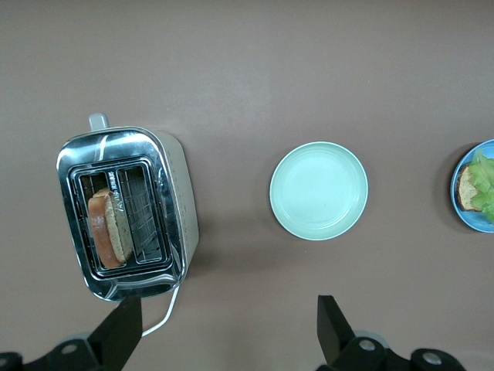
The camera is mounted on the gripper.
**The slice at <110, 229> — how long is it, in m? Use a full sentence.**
The longest visible dimension of the slice at <110, 229> is 0.104 m.

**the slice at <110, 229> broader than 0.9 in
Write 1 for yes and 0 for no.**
1

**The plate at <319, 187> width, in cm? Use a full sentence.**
The span of the plate at <319, 187> from edge to edge is 19.8 cm.

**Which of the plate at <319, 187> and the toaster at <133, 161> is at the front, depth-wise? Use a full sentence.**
Comparing how far the plate at <319, 187> and the toaster at <133, 161> are from the camera, the nearer is the toaster.

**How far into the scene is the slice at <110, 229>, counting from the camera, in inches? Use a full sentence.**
From the viewpoint of this photo, the slice at <110, 229> is 15.2 in away.

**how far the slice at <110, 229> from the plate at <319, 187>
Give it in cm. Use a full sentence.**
As the crow flies, the slice at <110, 229> to the plate at <319, 187> is 39.8 cm.

